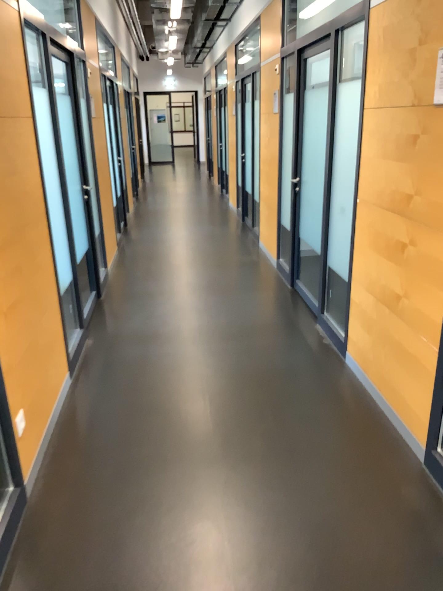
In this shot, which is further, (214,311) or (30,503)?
(214,311)

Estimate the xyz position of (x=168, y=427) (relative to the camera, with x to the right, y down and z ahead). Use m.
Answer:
(-0.28, 0.74, 2.64)

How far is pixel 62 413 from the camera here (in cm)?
277

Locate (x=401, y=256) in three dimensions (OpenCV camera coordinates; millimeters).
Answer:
(884, -160, 2414)

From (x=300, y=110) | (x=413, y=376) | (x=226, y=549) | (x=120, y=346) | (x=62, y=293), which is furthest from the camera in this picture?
(x=300, y=110)

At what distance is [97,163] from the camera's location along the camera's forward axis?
4562mm

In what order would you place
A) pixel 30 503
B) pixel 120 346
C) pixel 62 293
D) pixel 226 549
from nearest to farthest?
pixel 226 549
pixel 30 503
pixel 62 293
pixel 120 346

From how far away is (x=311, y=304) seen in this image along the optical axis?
13.6 ft

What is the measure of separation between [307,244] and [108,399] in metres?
2.29

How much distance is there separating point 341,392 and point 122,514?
1.45m

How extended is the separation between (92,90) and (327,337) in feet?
10.3

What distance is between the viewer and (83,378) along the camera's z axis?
316 centimetres

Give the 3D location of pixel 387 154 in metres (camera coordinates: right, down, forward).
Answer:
(0.84, -0.67, 2.48)

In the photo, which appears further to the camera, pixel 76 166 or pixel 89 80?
pixel 89 80

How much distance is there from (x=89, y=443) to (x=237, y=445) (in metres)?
0.75

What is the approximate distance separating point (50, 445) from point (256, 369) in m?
1.33

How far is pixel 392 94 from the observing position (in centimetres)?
240

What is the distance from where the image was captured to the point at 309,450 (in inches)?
95.6

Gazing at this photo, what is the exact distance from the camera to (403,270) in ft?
7.87

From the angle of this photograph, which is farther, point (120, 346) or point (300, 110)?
point (300, 110)

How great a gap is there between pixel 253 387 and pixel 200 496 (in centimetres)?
95

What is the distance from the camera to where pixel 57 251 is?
286 cm

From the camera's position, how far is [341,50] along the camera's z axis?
3318 mm
